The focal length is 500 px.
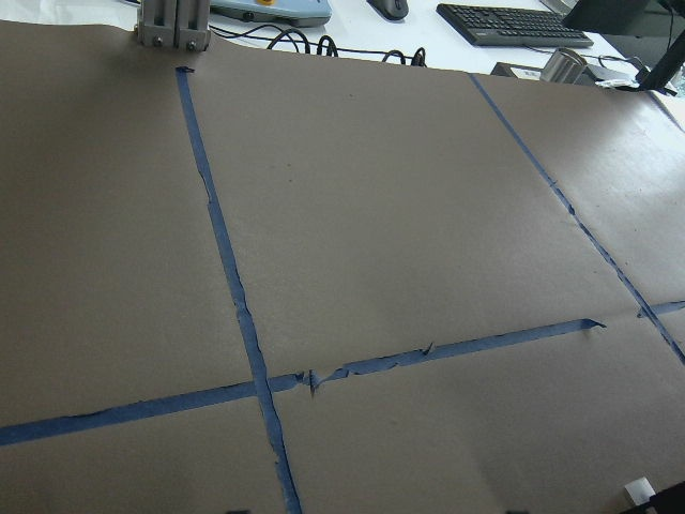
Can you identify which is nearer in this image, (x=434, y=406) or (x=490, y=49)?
(x=434, y=406)

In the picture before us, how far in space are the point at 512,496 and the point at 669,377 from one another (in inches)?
8.72

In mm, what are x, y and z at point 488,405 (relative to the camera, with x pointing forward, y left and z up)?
(364, -106, -106)

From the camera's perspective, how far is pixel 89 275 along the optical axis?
32.9 cm

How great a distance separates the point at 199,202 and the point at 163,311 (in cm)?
10.5

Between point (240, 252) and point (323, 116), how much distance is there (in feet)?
0.703

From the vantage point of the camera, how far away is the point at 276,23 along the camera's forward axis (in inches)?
32.40

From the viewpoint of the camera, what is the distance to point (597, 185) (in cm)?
61.8

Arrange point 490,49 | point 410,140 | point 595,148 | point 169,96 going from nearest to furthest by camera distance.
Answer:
1. point 169,96
2. point 410,140
3. point 595,148
4. point 490,49

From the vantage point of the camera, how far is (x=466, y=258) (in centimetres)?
45.7

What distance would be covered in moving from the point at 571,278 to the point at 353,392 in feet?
0.894

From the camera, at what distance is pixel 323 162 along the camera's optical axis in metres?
0.479

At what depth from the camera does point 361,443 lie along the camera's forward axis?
31.5cm

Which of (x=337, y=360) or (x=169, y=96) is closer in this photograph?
(x=337, y=360)

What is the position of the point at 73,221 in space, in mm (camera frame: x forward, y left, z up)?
(351, 190, 27)

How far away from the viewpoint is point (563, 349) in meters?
0.423

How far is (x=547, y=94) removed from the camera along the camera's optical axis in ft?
2.439

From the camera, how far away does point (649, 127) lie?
0.789 meters

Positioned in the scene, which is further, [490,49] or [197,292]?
[490,49]

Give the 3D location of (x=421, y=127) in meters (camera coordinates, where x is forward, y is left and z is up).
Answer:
(0.573, -0.090, 0.152)

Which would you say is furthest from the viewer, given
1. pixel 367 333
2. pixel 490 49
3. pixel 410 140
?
pixel 490 49

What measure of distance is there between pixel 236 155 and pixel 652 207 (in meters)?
0.520

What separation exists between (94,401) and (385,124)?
0.402 metres
